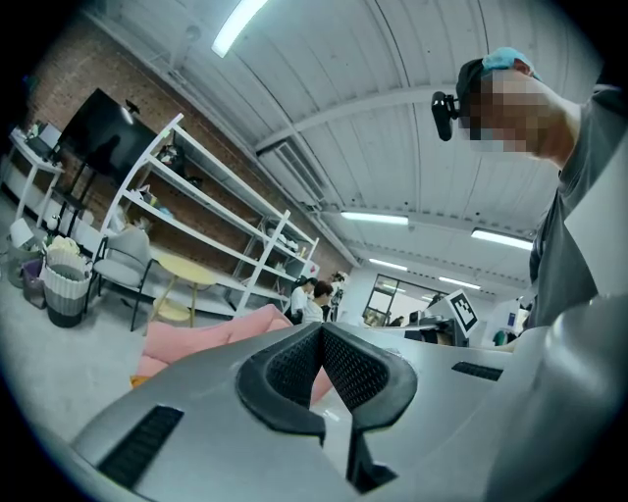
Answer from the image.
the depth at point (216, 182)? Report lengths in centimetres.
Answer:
196.2 centimetres
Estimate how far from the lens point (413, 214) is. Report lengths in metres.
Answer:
2.328 metres
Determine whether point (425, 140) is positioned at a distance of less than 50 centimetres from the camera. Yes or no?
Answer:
no
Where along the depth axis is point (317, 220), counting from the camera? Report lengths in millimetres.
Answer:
3658 millimetres
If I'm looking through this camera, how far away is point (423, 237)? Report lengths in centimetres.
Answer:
290.9 centimetres
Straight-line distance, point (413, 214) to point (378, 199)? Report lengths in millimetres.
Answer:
683 millimetres
